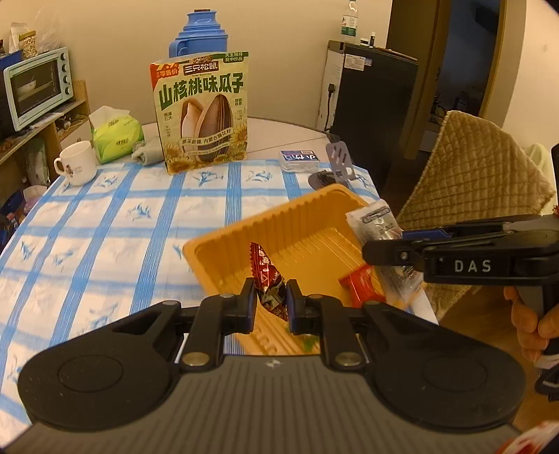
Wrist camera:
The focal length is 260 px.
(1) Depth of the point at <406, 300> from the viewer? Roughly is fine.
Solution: I'd say 182 mm.
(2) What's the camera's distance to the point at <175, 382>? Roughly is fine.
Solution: Somewhere near 51 mm.
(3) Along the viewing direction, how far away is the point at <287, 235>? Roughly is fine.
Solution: It's 391 mm away.
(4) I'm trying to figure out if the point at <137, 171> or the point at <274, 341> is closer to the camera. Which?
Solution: Going with the point at <274, 341>.
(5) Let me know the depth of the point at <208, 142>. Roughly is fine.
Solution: 534 mm, roughly.
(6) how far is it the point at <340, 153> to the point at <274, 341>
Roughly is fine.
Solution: Roughly 378 mm in a straight line.
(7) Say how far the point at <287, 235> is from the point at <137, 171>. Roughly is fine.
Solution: roughly 395 mm
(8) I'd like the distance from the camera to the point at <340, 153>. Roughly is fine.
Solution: It's about 501 mm away.
